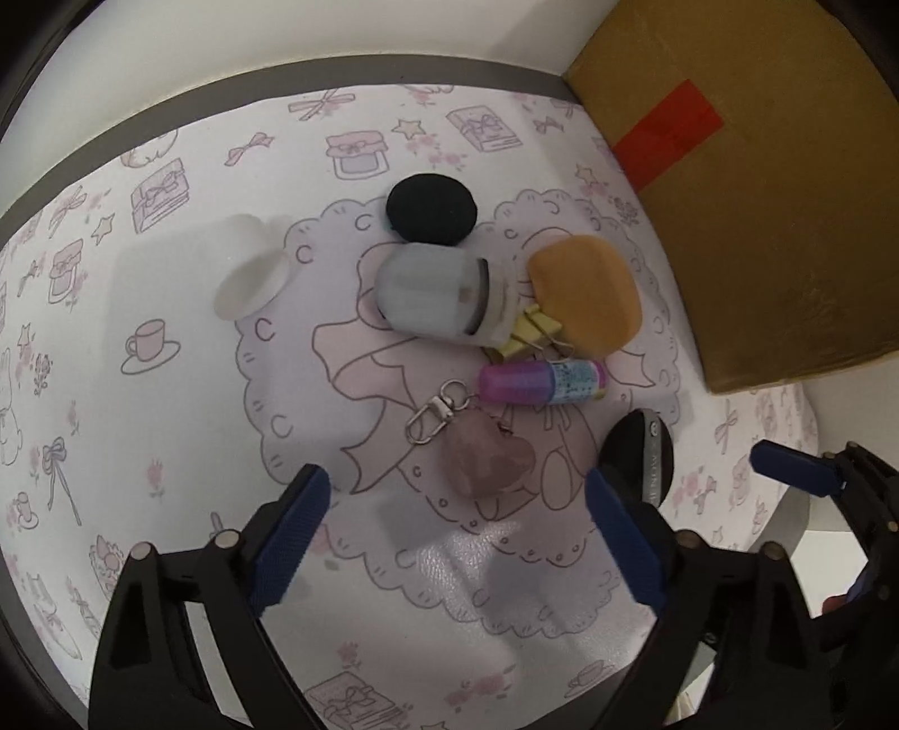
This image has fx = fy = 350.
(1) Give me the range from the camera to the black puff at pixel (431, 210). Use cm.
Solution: 13.5 centimeters
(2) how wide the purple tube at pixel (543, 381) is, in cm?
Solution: 1.7 centimeters
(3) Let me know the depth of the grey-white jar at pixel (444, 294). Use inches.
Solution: 4.8 inches
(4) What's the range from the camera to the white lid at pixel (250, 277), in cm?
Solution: 10.1 centimeters
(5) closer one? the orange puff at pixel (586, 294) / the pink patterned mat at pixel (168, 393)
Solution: the pink patterned mat
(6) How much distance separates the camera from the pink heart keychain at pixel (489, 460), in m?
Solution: 0.123 meters
